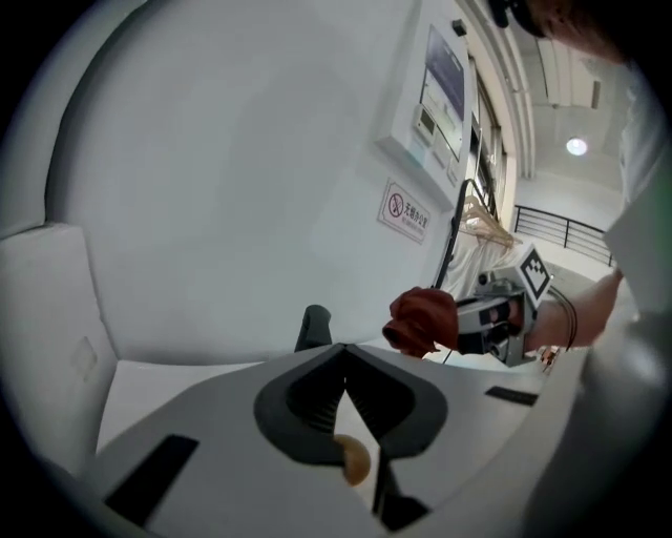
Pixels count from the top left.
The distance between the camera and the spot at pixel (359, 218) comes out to 33.0 cm.
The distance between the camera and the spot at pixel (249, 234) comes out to 22.4 cm.
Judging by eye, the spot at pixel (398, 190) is 36.5 cm from the camera.
